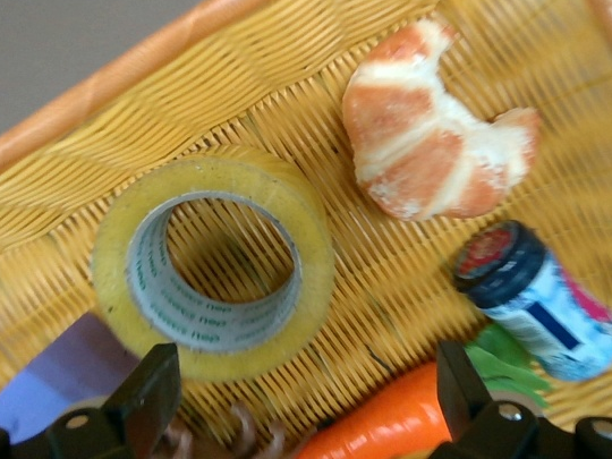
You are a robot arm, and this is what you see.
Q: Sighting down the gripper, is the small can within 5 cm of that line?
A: no
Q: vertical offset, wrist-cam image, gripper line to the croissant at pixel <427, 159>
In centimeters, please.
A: Seen from the wrist camera, the croissant at pixel <427, 159> sits off the gripper axis vertically, at 6.9 cm up.
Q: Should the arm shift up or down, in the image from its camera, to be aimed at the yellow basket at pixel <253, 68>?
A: From the wrist cam's viewpoint, getting the tool on the yellow basket means going up.
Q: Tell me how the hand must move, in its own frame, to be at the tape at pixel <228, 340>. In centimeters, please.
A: The fingertips will meet the tape at pixel <228, 340> after a gripper-frame move of 4.4 cm left, 2.3 cm down and 5.4 cm forward.
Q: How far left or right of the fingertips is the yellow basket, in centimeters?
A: Centering the tool tip on the yellow basket calls for a sideways translation of 2.8 cm left.
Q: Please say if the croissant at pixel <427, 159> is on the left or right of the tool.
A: Measured against the claw, the croissant at pixel <427, 159> lies right.
